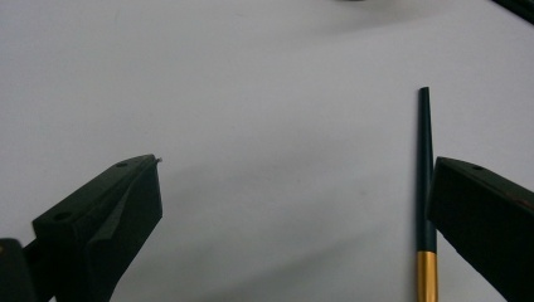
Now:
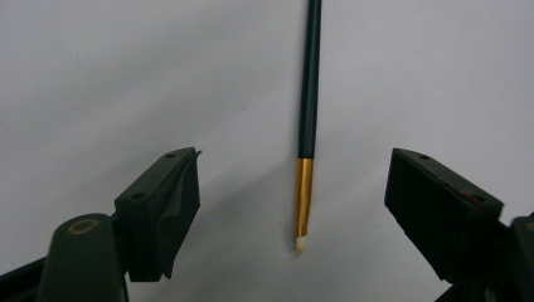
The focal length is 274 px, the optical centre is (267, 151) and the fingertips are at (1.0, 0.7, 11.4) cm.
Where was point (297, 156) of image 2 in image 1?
[416, 250]
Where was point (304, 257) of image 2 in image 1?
out of view
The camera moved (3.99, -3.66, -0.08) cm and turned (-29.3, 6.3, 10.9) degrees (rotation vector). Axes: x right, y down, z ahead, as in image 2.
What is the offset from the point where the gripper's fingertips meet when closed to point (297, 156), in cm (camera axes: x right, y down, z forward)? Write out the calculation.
Same point in image 1: (416, 250)
Lens distortion: small
With the camera's turn undone = (416, 250) rotated by (29.3, -6.3, -10.9) degrees = (378, 80)
Shift in x = 378 - 297 = 81 px
Pixels from centre = 378 - 267 = 111 px
Depth = (focal length * move right - pixels from centre * move ahead) / shift = (274 * 3.99 - 111 * (-0.08)) / 81 = (1093.26 - (-8.88)) / 81 = 1102.14 / 81 = 13.6 cm
Right of the camera = (x - centre x) * depth / focal length = (297 - 267) * 13.6 / 274 = 1.5 cm
Down from the camera = (y - centre y) * depth / focal length = (156 - 151) * 13.6 / 274 = 0.2 cm
Offset = (right, down, depth) - fingertips = (1.5, 0.2, 13.6) - (1.0, 0.7, 11.4) = (0.5, -0.5, 2.2) cm
Between the fingers? no
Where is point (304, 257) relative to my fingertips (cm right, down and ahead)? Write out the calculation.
Same point in image 1: out of view, so can't triangulate
Estimated depth ~ 12.8 cm
Right of the camera = (x - centre x) * depth / focal length = (304 - 267) * 12.8 / 274 = 1.7 cm
Down from the camera = (y - centre y) * depth / focal length = (257 - 151) * 12.8 / 274 = 5.0 cm
Offset = (right, down, depth) - fingertips = (1.7, 5.0, 12.8) - (1.0, 0.7, 11.4) = (0.7, 4.3, 1.4) cm
Between the fingers? no
